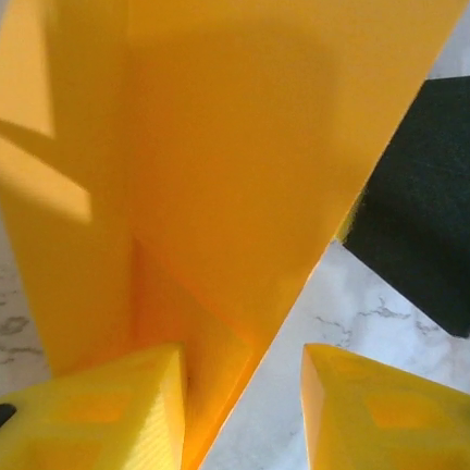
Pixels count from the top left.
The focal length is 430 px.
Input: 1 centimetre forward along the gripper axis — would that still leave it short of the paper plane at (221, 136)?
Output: Yes
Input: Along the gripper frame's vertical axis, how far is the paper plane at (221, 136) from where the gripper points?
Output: Up by 4.5 cm
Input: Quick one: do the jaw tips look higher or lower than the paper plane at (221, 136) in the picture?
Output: Lower
